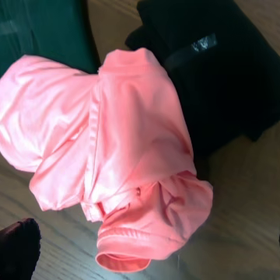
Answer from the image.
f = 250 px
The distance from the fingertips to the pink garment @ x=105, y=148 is 14 centimetres.
